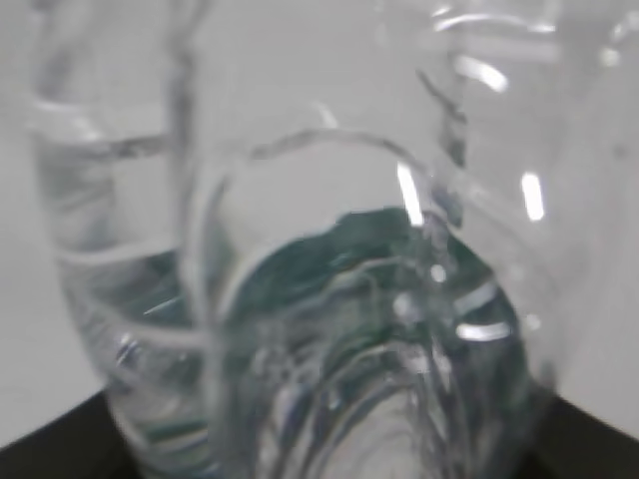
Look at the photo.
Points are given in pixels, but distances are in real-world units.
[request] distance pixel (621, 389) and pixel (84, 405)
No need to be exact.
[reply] Best guess: 34 cm.
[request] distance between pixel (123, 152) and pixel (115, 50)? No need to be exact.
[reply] ~7 cm
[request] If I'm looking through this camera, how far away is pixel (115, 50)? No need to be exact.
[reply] I'd estimate 31 cm.
